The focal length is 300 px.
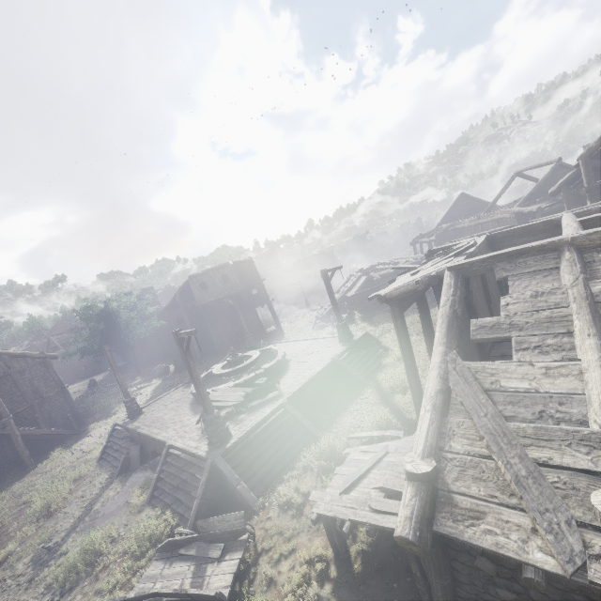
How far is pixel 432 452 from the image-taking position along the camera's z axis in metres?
5.43

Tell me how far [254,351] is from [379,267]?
2001 centimetres

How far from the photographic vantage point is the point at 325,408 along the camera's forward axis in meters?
15.0

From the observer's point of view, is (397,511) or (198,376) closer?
(397,511)

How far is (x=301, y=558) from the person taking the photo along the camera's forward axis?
7.75 metres

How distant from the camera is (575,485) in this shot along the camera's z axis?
4.07 metres

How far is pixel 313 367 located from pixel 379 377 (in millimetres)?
3584

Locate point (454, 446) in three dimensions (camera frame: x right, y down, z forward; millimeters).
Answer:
(2737, 2587, 5324)

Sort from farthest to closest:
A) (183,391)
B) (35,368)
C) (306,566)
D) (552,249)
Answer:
(35,368)
(183,391)
(306,566)
(552,249)

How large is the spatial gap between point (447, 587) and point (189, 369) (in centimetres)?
967

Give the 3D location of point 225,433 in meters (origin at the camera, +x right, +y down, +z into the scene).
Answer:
(-2.98, 5.30, 11.98)

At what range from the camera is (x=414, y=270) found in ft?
35.4

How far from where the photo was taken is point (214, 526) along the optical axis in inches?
332

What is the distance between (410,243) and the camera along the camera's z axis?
42.0 m

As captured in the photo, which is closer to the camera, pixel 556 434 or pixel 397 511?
pixel 556 434

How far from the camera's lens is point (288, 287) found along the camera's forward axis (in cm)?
6806

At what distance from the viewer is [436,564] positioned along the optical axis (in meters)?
5.34

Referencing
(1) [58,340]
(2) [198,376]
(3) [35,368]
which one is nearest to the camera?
(2) [198,376]

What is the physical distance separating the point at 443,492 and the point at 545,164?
108 ft

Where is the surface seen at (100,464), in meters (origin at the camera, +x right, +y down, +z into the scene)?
(-11.55, 9.48, 17.39)

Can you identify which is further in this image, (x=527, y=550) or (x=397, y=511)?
(x=397, y=511)

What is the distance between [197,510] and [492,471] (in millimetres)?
9499

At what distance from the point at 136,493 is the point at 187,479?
3.62 m
